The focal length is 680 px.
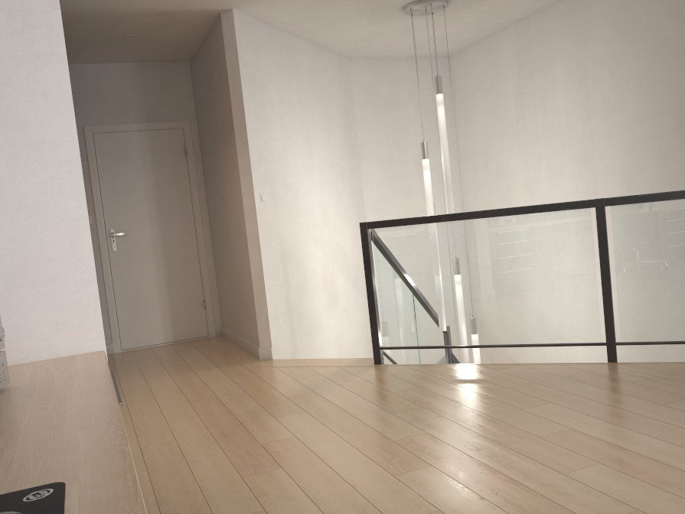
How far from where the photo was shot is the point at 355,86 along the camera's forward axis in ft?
23.7

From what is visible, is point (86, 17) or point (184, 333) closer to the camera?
point (86, 17)

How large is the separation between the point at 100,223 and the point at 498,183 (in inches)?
156

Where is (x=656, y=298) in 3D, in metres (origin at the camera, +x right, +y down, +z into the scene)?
(1.86, 0.25, 4.02)

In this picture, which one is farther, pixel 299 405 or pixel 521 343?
pixel 521 343

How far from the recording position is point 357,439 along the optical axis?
323 centimetres

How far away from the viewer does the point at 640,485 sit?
242cm

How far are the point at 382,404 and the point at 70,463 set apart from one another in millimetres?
2873

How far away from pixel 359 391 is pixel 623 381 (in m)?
1.49

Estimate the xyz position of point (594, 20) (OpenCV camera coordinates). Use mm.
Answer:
(2053, -1931, 5553)

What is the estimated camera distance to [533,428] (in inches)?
123

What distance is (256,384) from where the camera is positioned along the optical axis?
4553 millimetres

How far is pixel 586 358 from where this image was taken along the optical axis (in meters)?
6.13

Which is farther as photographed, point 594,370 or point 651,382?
point 594,370

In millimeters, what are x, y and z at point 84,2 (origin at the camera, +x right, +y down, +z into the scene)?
(-1766, -1742, 4658)

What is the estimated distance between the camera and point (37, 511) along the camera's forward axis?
843 millimetres

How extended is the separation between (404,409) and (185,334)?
354 cm

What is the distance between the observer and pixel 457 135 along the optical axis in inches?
302

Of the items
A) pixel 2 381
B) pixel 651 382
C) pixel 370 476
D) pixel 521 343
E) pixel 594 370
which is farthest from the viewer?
pixel 521 343

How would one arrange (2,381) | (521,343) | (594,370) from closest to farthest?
(2,381) → (594,370) → (521,343)

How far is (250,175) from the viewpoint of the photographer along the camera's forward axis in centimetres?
523

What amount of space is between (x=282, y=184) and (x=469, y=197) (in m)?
2.73

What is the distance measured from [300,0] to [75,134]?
11.6 feet
